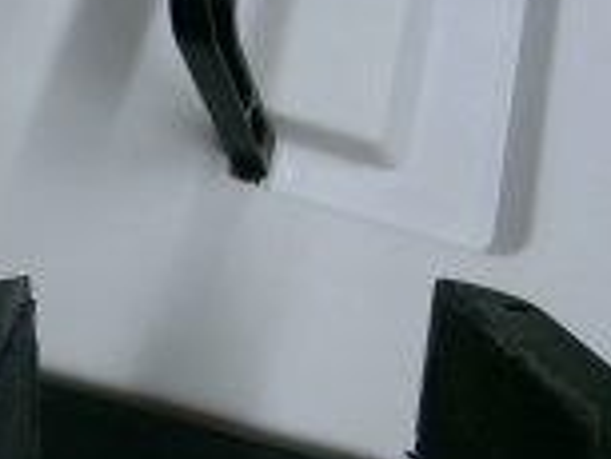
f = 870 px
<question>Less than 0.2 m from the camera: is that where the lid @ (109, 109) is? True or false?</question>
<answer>true</answer>
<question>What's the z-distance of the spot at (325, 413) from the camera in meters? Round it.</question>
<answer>0.15 m</answer>
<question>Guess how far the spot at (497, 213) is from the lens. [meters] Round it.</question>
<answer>0.18 m</answer>
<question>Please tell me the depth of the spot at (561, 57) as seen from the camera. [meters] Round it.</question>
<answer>0.19 m</answer>
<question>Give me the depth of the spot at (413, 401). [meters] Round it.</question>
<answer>0.15 m</answer>
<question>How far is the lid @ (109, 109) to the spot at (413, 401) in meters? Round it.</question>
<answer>0.08 m</answer>
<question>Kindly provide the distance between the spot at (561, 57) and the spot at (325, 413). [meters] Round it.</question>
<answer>0.09 m</answer>
